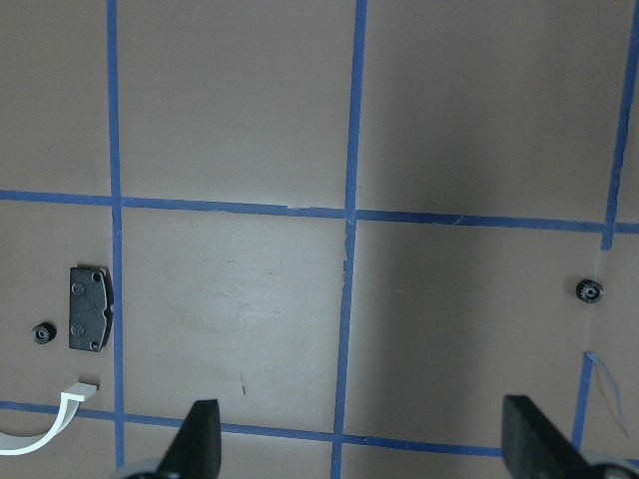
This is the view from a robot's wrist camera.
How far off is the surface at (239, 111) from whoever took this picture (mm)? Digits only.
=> 449
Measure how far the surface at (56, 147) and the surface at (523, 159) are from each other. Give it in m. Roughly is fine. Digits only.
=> 0.46
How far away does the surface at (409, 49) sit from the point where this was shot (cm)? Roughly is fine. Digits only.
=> 43
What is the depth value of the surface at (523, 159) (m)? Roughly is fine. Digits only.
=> 0.43
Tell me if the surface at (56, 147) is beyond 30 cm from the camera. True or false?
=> true
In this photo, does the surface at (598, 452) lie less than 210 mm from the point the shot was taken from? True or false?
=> false
